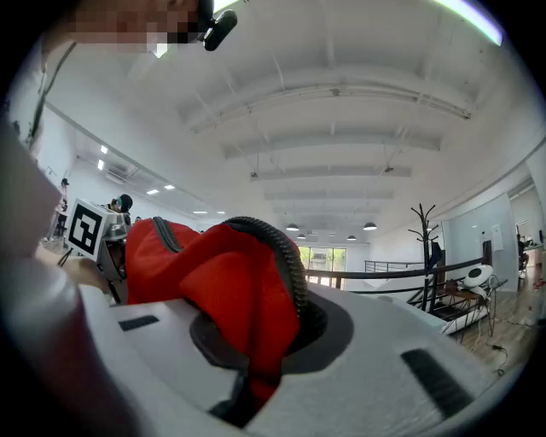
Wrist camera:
Is the spot at pixel x=314, y=199 nearer to the camera than the spot at pixel x=331, y=154, or the other way round?
Answer:
The spot at pixel x=331, y=154 is nearer.
How far away from the viewer does the spot at pixel x=390, y=193 sit?
Answer:
Its depth is about 416cm.
Is the spot at pixel x=275, y=204 less than 2000cm from the camera?
Answer:
Yes.
Work out how far the spot at pixel x=347, y=208 is from the camera's viewpoint.
Answer:
The depth is 589cm.
